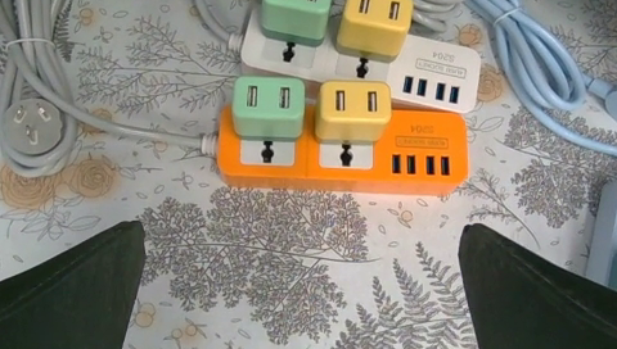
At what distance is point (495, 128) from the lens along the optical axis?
1.278ft

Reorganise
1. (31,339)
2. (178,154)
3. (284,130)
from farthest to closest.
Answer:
1. (178,154)
2. (284,130)
3. (31,339)

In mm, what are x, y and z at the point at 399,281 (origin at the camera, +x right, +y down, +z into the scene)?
(59, 69, 360)

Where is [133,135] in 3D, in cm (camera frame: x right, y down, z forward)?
(-11.4, -2.6, 35.9)

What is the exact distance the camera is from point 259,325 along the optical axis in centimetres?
34.9

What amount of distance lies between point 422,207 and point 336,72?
10.7cm

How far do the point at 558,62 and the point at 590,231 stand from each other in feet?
0.40

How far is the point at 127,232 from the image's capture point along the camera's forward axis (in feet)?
0.45

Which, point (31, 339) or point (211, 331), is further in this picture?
point (211, 331)

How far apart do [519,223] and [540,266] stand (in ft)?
0.93

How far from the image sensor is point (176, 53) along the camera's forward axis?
1.283 feet

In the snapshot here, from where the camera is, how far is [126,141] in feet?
1.23

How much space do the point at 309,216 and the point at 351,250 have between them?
0.04 meters

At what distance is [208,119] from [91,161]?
8.2cm

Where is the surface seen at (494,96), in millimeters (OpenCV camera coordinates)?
(134, -56, 396)

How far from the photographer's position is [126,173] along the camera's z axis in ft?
1.21

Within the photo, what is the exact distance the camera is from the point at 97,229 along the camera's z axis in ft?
1.17

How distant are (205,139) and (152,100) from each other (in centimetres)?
5.5

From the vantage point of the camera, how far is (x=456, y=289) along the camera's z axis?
0.36 m

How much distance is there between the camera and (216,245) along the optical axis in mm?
359

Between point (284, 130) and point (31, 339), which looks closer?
point (31, 339)

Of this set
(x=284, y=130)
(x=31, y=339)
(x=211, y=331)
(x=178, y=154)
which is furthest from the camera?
(x=178, y=154)
